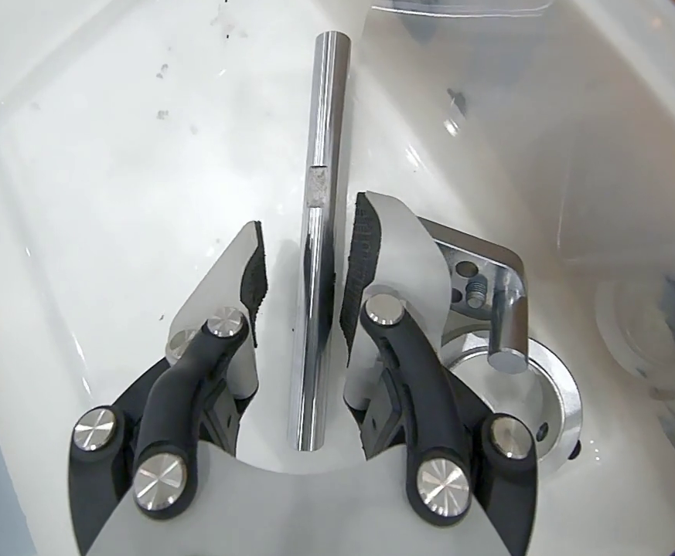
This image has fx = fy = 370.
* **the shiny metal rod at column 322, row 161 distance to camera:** 13.3 centimetres
